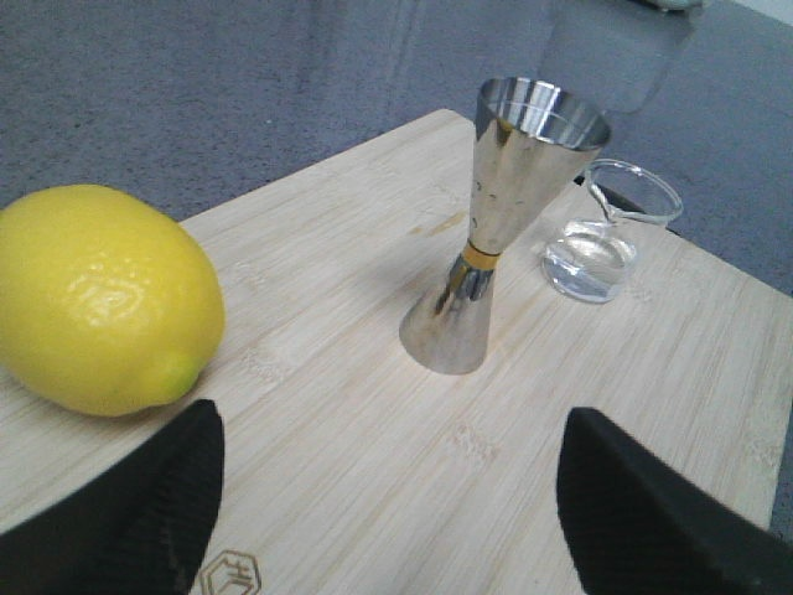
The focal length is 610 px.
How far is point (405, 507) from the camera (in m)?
0.208
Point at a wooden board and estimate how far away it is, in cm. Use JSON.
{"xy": [384, 476], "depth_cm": 21.5}
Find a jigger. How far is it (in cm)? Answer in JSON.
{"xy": [535, 108], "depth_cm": 21.9}
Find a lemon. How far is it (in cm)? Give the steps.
Pixel: (112, 298)
Edge pixels: (112, 189), (112, 414)
Size in pixels = 414 - 189 = 225 px
Physical size: about 7.2 cm
Distance = focal length * physical size / size in pixels = 610 * 7.2 / 225 = 19.5 cm
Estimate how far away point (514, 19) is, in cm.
74.9
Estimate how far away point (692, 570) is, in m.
0.071
